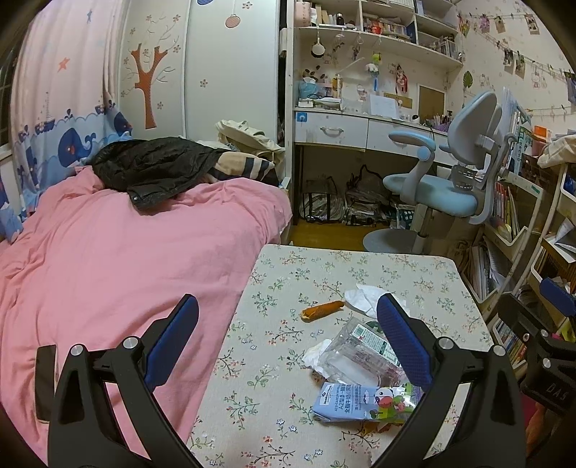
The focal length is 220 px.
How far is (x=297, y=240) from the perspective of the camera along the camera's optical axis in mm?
1403

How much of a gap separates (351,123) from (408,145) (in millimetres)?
366

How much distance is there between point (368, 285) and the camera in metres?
0.425

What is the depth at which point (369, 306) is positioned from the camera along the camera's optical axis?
1.176 feet

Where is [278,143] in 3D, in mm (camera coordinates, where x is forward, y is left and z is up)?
(1172, 44, 506)

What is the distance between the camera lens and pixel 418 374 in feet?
0.198

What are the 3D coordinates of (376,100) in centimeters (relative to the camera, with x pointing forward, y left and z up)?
(134.3, -66.9, 100.2)

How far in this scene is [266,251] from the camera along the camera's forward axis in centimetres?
51.2

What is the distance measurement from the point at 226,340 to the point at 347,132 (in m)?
1.160

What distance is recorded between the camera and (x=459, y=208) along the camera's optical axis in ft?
1.929

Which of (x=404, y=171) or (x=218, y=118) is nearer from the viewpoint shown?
(x=218, y=118)

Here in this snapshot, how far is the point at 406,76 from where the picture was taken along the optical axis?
1.214 m

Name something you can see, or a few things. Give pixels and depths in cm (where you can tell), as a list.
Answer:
- floral-cloth table (274, 425)
- black jacket (151, 169): 69.7 cm
- pink-covered bed (108, 252): 35.1 cm
- crushed clear plastic bottle (356, 356)
- flattened blue milk carton (356, 400): 17.6 cm

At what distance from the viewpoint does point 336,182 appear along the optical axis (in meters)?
1.697

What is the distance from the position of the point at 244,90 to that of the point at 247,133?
1.089 ft

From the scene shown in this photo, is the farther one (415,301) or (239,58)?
(239,58)

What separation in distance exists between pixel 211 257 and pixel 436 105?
1951mm

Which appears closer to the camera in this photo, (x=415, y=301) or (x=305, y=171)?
(x=415, y=301)
